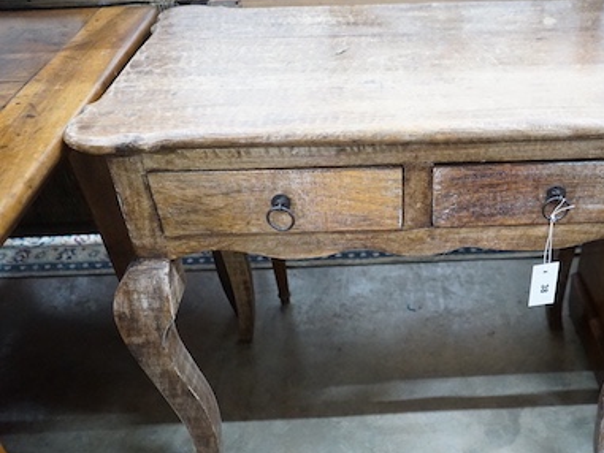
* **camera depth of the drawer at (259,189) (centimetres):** 132.9
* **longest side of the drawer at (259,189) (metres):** 0.341
